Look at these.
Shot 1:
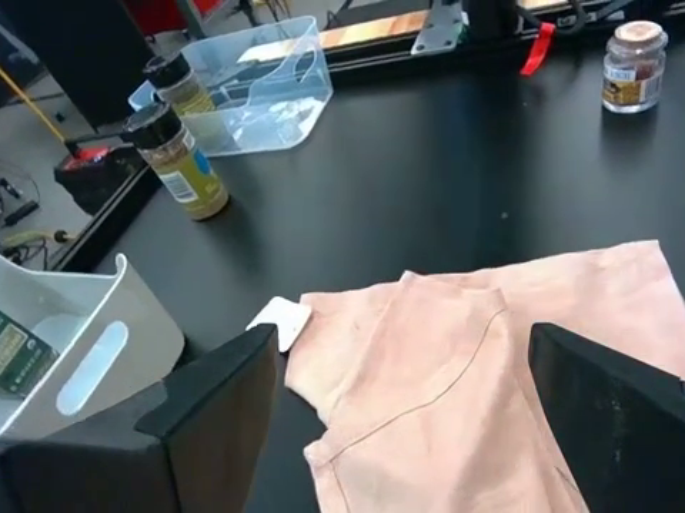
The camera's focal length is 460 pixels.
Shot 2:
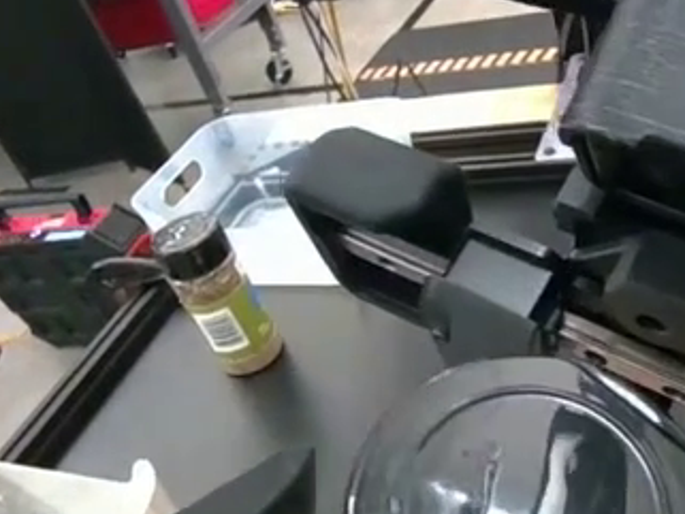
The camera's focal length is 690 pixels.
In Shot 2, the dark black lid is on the right.
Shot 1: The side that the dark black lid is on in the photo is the left.
